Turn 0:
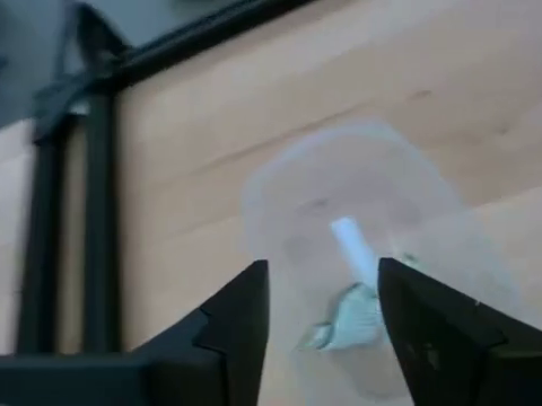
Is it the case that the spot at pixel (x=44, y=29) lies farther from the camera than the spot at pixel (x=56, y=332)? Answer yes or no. Yes.
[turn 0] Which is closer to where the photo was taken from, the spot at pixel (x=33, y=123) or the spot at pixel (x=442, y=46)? That's the spot at pixel (x=442, y=46).
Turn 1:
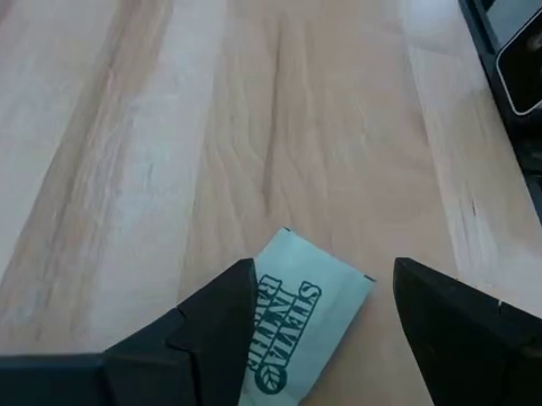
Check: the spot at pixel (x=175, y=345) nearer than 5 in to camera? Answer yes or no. Yes.
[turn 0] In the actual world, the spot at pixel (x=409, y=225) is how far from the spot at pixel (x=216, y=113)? About 6.7 in, straight-line.
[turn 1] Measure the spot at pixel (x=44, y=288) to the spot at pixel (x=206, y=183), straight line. They're about 2.0 in apart.
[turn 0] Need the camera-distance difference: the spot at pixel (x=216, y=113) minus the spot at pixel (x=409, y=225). Roughly 3.4 in farther from the camera.
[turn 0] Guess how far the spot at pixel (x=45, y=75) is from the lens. About 88.6 in from the camera.
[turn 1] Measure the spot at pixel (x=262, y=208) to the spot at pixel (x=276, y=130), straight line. My estimate is 1.2 in.
